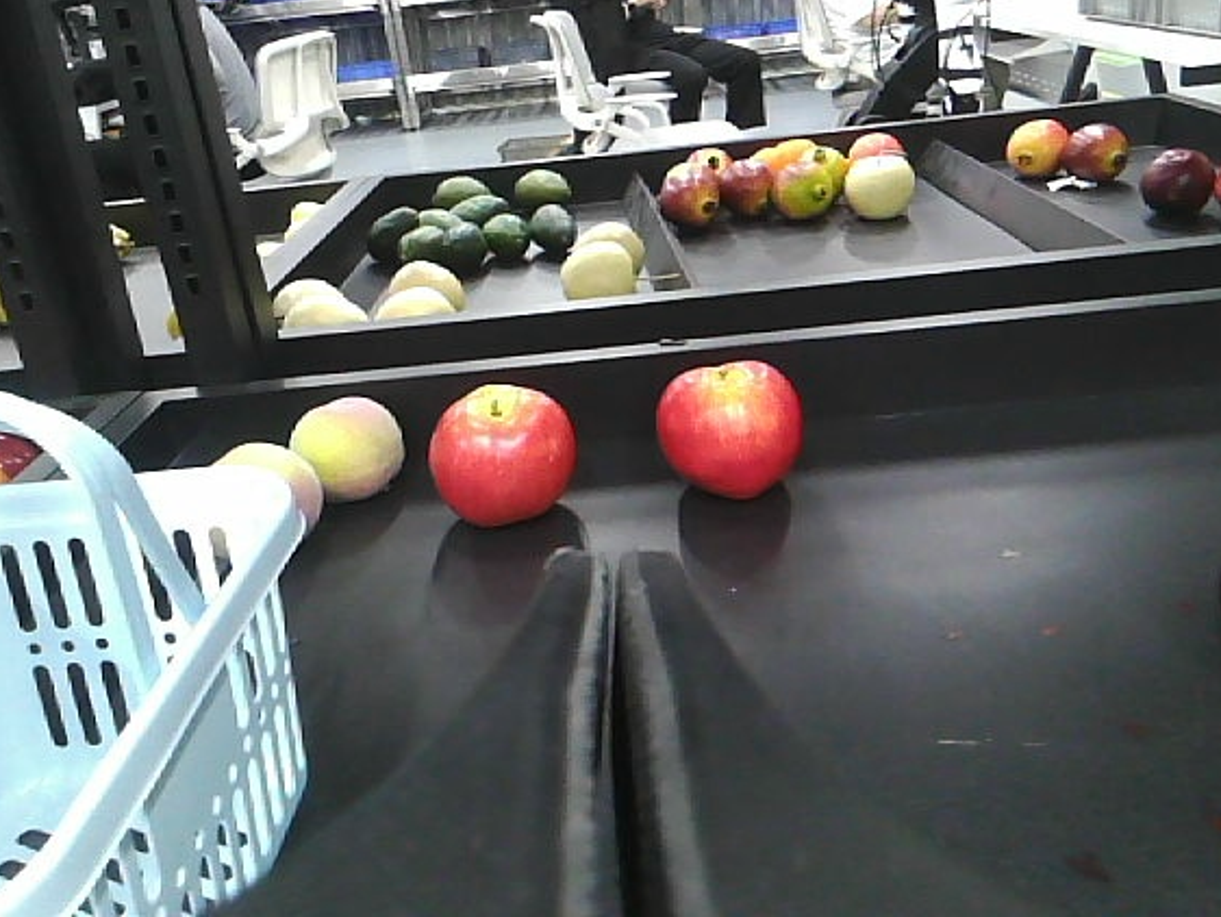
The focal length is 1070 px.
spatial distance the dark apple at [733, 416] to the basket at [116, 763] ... 0.446 m
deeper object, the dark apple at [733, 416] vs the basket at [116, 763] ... the dark apple
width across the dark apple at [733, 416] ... 0.096 m
